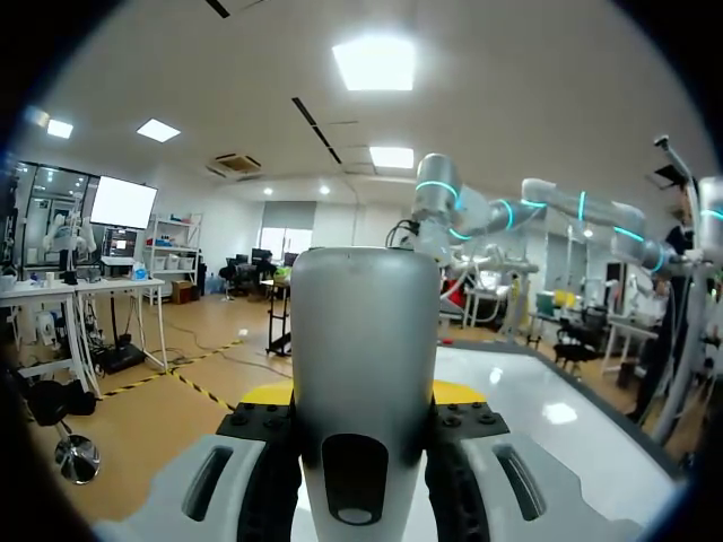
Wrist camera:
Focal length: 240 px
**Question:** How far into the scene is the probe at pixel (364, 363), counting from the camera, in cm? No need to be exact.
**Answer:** 7 cm

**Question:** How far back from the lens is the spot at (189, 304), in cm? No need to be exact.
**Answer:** 340 cm

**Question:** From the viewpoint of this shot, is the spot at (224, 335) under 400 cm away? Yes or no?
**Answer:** Yes

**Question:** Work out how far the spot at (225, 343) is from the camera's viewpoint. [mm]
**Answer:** 2252 mm

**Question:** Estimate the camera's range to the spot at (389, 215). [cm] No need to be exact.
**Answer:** 494 cm

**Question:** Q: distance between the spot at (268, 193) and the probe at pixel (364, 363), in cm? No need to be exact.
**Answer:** 571 cm

